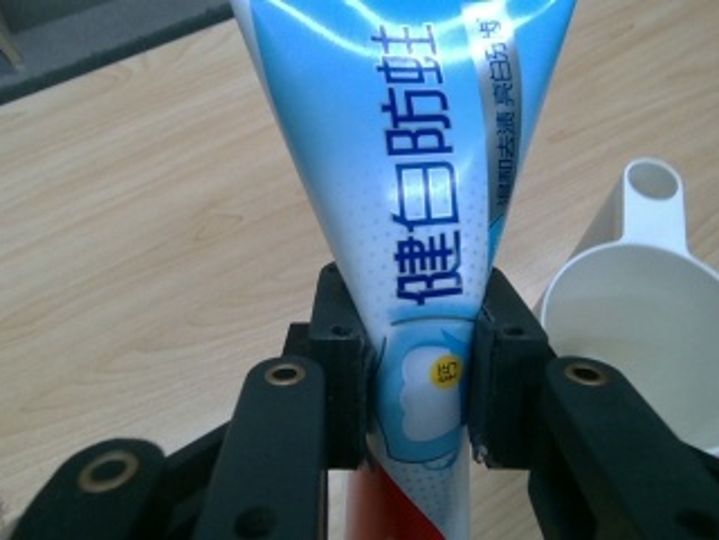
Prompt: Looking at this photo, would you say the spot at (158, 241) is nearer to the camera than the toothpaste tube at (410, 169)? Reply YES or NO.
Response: NO

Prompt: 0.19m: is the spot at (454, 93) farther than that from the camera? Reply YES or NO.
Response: NO

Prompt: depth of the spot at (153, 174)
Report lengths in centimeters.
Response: 32.5cm

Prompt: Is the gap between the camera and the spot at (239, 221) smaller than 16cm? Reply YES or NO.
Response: NO

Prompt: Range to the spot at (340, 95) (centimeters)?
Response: 7.8cm

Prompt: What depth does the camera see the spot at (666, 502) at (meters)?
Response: 0.049m

